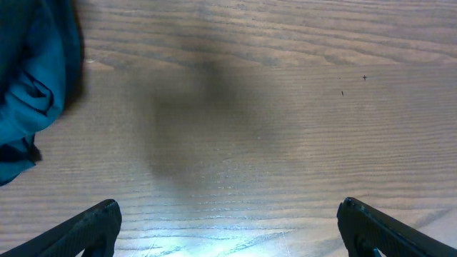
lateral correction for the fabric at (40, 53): Left 0.153 meters.
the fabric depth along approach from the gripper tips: 0.122 meters.
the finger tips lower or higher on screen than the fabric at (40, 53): Lower.
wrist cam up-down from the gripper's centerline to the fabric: Up 0.046 meters.
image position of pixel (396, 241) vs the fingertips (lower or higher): Lower.
